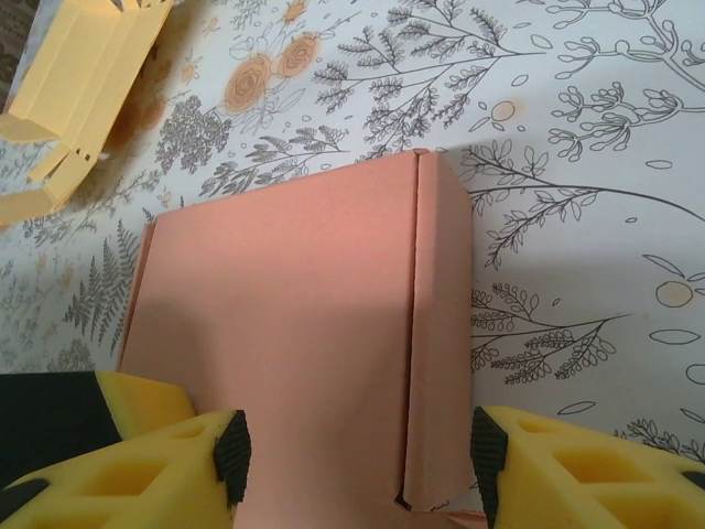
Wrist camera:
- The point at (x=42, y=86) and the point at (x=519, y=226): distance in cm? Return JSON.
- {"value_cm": 55.6}
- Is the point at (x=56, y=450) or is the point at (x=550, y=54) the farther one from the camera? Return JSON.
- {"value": "point at (x=550, y=54)"}
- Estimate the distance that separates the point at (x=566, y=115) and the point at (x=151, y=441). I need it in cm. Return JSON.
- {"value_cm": 16.2}
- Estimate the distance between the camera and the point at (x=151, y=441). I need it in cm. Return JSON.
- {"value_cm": 7.4}
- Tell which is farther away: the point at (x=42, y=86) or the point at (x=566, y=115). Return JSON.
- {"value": "point at (x=42, y=86)"}
